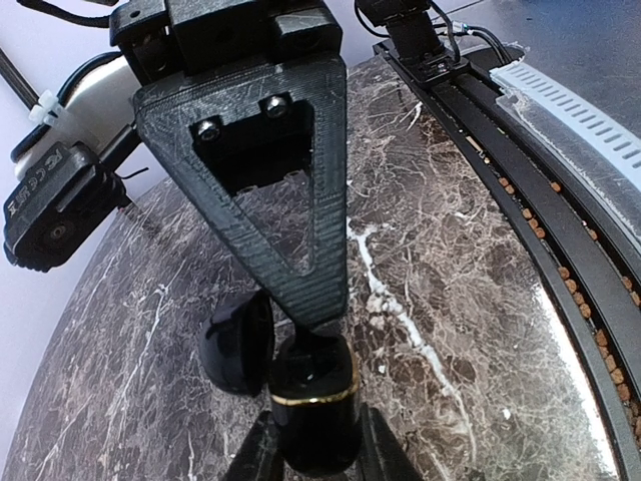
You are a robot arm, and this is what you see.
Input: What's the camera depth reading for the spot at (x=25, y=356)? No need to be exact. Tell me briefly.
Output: Maybe 18 inches.
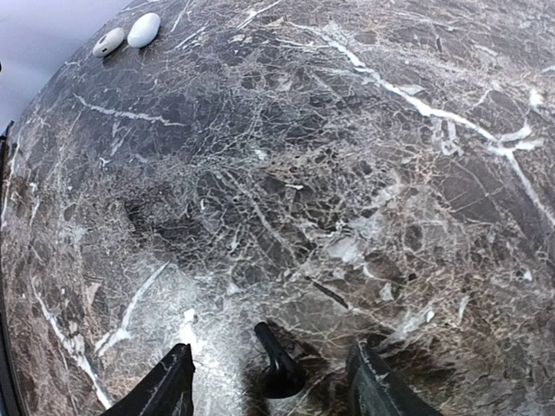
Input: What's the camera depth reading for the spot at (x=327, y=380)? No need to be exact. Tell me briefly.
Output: Maybe 4 inches.
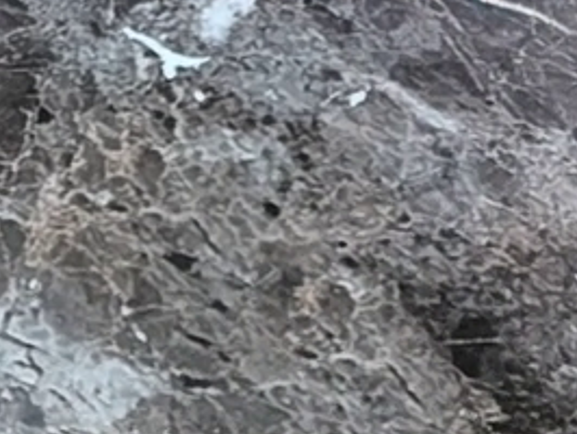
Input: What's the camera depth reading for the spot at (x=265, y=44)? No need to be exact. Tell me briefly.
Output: Maybe 5 inches.
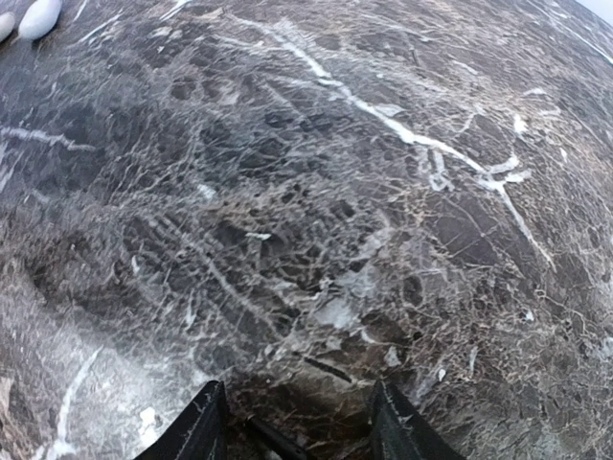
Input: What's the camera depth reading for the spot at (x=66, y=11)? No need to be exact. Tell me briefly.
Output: Maybe 8 inches.
